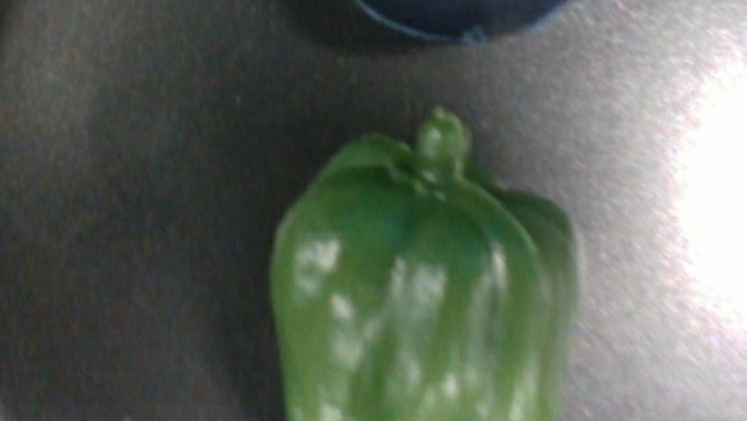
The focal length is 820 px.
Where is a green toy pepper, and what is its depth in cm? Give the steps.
Pixel: (423, 304)
Edge pixels: (270, 287), (577, 287)
Size in the image = 577 - 270 = 307 px
True size ~ 4.5 cm
Distance from the camera = focal length * true size / size in the image = 820 * 4.5 / 307 = 12.0 cm
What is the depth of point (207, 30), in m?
0.16
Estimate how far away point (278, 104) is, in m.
0.16
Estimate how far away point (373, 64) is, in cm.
15.5
